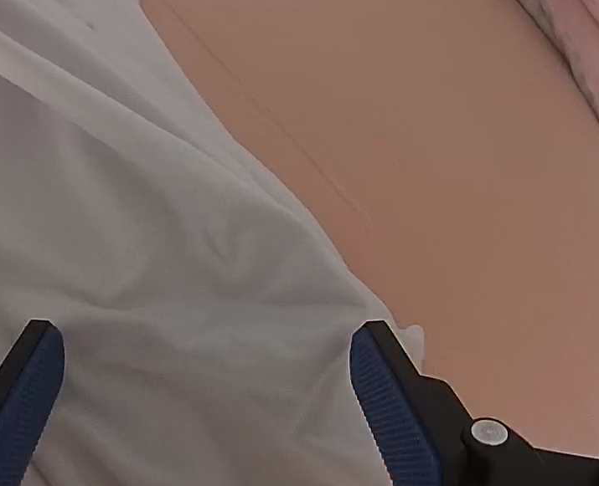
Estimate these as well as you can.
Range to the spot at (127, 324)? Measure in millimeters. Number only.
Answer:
125
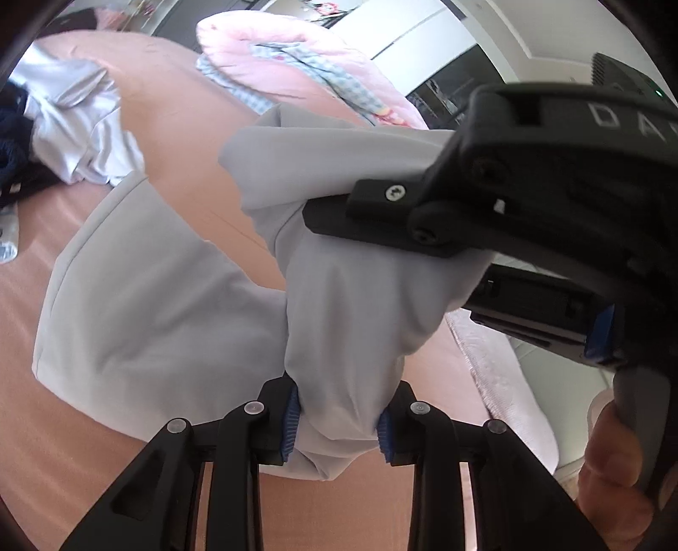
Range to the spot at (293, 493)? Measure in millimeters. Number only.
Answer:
137
